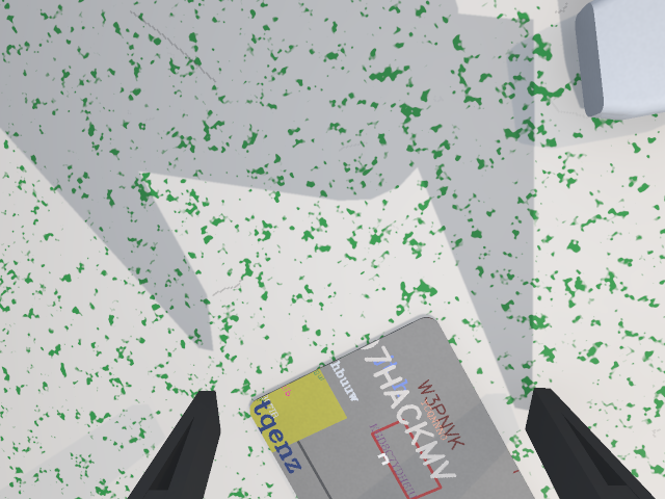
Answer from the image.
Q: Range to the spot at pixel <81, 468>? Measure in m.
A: About 0.134 meters from the camera.
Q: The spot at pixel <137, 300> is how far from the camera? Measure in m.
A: Depth: 0.124 meters.
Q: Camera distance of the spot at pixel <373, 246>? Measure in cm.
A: It's about 11.3 centimeters away.
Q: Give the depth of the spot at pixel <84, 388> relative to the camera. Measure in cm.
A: That's 13.0 centimeters.
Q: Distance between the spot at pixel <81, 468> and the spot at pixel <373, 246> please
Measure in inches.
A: Just about 4.1 inches.
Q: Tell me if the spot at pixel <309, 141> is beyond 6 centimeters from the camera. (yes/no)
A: Yes.
